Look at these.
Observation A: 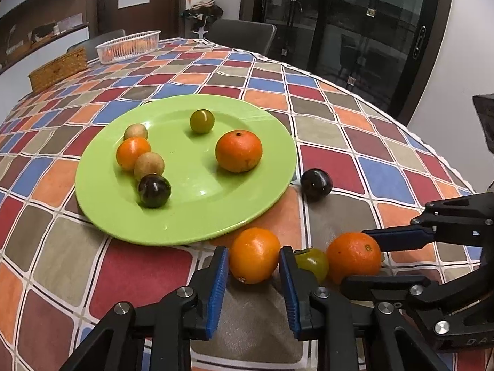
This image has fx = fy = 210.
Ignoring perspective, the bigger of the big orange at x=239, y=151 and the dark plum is the big orange.
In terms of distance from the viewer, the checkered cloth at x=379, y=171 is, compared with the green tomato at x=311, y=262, farther.
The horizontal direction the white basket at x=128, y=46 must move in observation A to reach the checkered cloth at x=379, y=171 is right.
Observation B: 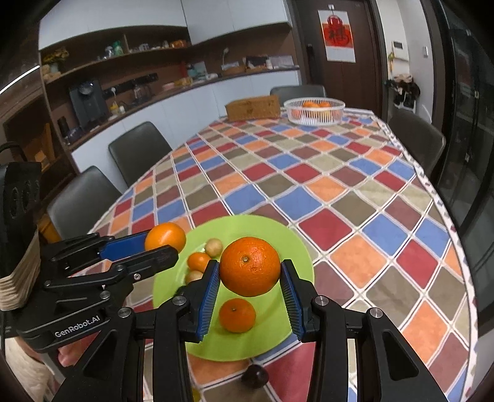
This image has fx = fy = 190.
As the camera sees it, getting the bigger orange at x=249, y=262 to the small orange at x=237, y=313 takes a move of 1.3 centimetres left, 7.4 centimetres down and 6.8 centimetres forward.
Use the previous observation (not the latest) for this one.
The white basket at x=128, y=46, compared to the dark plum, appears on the left side in the image.
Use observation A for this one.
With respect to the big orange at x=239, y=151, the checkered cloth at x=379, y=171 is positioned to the right in the frame.
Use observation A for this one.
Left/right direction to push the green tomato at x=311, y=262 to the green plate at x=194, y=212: left.
